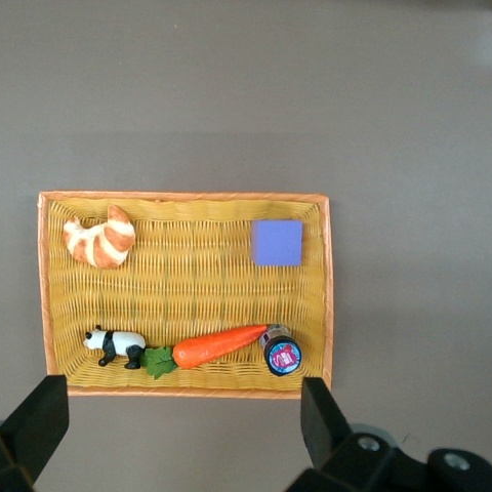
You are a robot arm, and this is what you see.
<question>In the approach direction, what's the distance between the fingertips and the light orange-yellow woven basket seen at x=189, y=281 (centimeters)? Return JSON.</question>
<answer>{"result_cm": 43.8}</answer>
